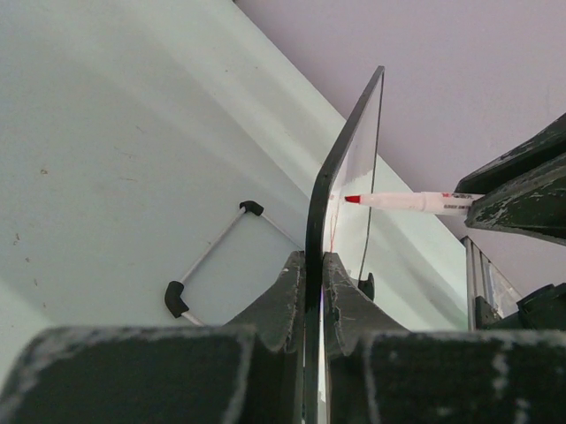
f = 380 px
Q1. Distance of the spot at pixel (x=324, y=221) from the lens, in mm? Use a full sentence.
A1. The distance between the camera and the spot at pixel (x=324, y=221) comes out to 128 mm.

Q2. Distance of the spot at pixel (x=205, y=25) from the lens, in mm? Use a full sentence.
A2. The distance between the camera and the spot at pixel (x=205, y=25) comes out to 608 mm.

Q3. Distance of the spot at pixel (x=64, y=366) from the lens, in mm? Use a full sentence.
A3. The distance between the camera and the spot at pixel (x=64, y=366) comes out to 34 mm.

Q4. Distance of the spot at pixel (x=22, y=56) from the lens, in mm? Use a full sentence.
A4. The distance between the camera and the spot at pixel (x=22, y=56) comes out to 334 mm.

Q5. Distance of the spot at pixel (x=317, y=21) from the lens, in mm? Use a full sentence.
A5. The distance between the camera and the spot at pixel (x=317, y=21) comes out to 747 mm.

Q6. Distance of the spot at pixel (x=128, y=81) from the lens, in mm? Use a full sentence.
A6. The distance between the camera and the spot at pixel (x=128, y=81) comes out to 402 mm.

Q7. From where this photo was taken, how far away is the spot at pixel (x=189, y=209), in mm? Use a full sentence.
A7. The depth at the spot at pixel (x=189, y=209) is 343 mm.

